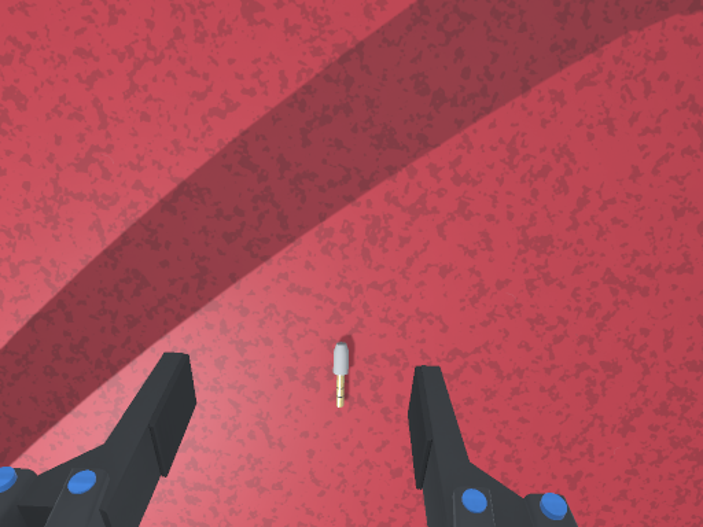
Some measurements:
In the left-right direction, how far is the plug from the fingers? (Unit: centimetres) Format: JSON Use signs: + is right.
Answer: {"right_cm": 0.2}
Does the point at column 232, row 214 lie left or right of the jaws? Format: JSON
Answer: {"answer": "left"}
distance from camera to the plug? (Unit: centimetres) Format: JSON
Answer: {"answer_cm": 37.3}
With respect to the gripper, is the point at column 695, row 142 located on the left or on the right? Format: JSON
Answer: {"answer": "right"}
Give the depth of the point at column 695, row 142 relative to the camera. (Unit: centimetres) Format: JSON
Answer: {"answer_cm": 35.6}
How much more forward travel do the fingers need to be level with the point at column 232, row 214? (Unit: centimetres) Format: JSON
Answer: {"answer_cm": 24.3}
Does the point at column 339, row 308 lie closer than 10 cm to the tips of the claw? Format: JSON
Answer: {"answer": false}
